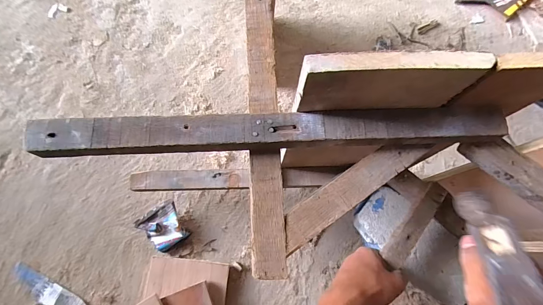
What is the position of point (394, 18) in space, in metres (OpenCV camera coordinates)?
(0.278, -0.303, 0.670)

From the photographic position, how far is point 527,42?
66.3 cm

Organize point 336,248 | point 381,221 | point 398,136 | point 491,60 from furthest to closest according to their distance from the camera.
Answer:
point 336,248
point 381,221
point 398,136
point 491,60

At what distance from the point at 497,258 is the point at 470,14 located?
0.66 meters

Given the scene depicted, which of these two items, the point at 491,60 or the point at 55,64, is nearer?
the point at 491,60

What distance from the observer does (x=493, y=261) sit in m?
0.23

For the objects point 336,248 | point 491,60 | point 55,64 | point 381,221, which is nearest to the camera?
point 491,60

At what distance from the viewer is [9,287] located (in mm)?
478

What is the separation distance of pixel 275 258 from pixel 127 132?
170mm

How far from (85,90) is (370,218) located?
0.58m

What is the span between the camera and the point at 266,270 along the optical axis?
254 millimetres

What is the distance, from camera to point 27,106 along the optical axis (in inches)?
22.41

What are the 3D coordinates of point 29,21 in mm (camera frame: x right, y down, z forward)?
(-510, -276, 625)

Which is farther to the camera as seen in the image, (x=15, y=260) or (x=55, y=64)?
(x=55, y=64)

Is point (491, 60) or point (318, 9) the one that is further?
point (318, 9)

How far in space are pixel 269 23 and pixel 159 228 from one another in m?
0.36

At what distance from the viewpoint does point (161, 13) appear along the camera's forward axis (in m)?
0.65

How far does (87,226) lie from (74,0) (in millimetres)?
490

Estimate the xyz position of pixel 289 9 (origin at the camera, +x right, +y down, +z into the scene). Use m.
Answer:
(0.041, -0.320, 0.663)

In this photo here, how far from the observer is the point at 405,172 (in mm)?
459

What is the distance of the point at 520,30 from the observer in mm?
672

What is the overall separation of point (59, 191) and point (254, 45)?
45.0 cm

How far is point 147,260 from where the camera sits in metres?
0.50
